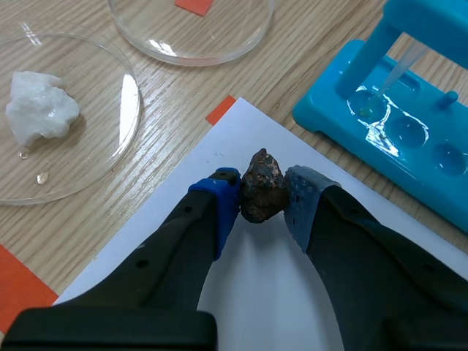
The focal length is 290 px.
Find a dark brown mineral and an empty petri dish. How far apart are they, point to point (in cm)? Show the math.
Dark brown mineral: pixel (262, 194), depth: about 11.5 cm
Empty petri dish: pixel (220, 45), depth: about 15.6 cm
Offset across the image: about 8.2 cm
Depth offset = 15.6 - 11.5 = 4.1 cm
Total distance = sqrt(offset across the image^2 + depth offset^2) = sqrt(8.2^2 + 4.1^2) = 9.2 cm
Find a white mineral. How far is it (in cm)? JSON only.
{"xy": [41, 114], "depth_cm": 11.8}
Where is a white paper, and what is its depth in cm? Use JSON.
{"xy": [256, 293], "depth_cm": 11.6}
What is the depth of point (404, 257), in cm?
7.1
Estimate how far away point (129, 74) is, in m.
0.144
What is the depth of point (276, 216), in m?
0.127
